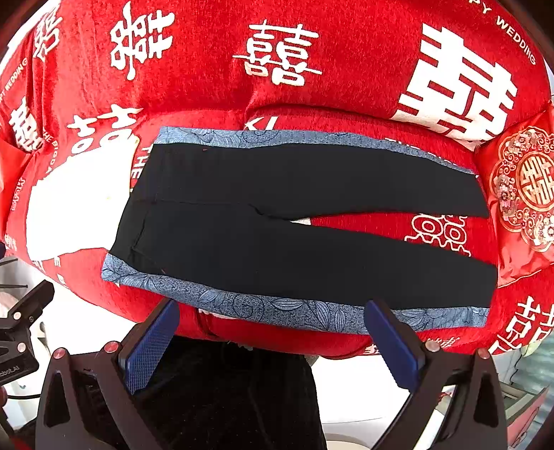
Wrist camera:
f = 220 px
### How far is the bed at 212,84 from me, looking through this camera, in m?
0.445 m.

### Need to know how much deeper the spot at pixel 374,157 is than the blue leaf-patterned cloth at 276,311. Measure in m.
0.074 m.

### Between the spot at pixel 433,98 and the blue leaf-patterned cloth at 276,311, how far is it, in m?
0.577 m.

### In this image, is the spot at pixel 433,98 over 0.76 m away from the camera? Write 1 for yes and 0 for no.
0

